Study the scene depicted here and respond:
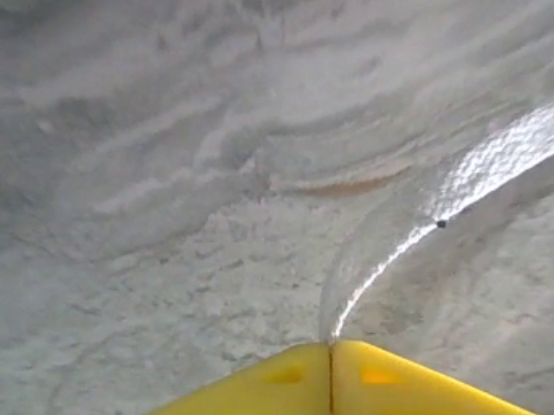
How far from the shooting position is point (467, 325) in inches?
5.04

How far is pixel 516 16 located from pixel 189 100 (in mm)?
66

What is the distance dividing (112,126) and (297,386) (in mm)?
67

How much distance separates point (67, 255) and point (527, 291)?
9.1cm

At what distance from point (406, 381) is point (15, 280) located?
0.274ft

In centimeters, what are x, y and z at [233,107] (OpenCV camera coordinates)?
(-0.8, -2.0, 12.3)

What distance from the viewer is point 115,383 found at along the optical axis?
13.1 centimetres

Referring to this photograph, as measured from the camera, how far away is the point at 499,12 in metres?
0.119

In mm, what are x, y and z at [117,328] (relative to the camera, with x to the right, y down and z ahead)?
(-31, 23, 129)

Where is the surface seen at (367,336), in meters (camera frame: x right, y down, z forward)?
(0.018, 0.025, 0.129)

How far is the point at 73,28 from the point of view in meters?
0.121

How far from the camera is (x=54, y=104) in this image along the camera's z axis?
4.86 inches

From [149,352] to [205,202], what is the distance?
0.104 feet

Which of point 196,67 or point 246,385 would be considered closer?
point 246,385

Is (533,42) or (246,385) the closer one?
(246,385)

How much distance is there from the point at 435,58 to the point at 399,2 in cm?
1.3

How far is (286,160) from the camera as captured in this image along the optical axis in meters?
0.124

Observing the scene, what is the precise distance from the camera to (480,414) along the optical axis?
70 mm

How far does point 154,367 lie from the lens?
130 millimetres

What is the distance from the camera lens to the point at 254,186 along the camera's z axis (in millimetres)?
125

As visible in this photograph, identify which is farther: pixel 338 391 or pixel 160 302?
pixel 160 302
